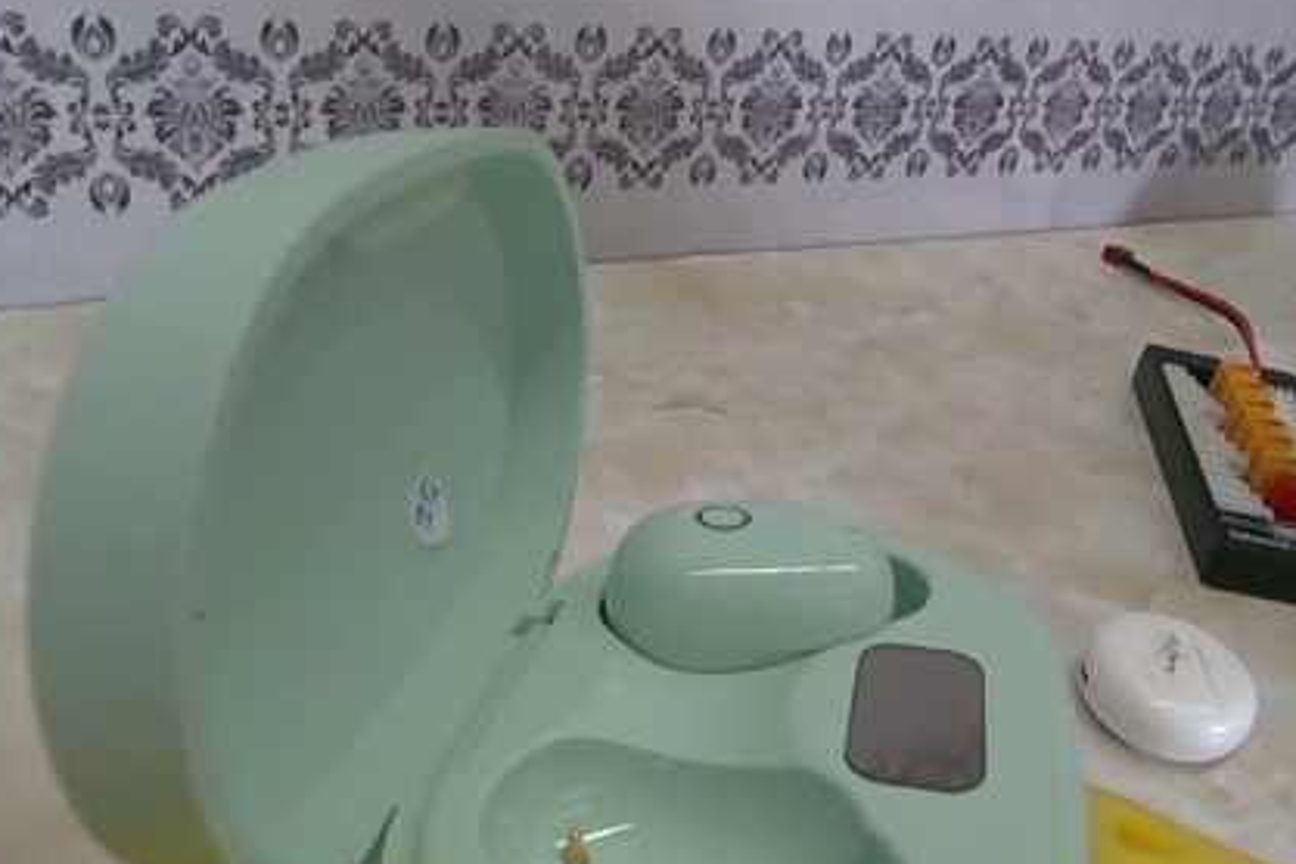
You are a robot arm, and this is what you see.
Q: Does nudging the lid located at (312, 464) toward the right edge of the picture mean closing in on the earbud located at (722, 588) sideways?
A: yes
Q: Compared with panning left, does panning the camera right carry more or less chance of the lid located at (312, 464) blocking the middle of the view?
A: less
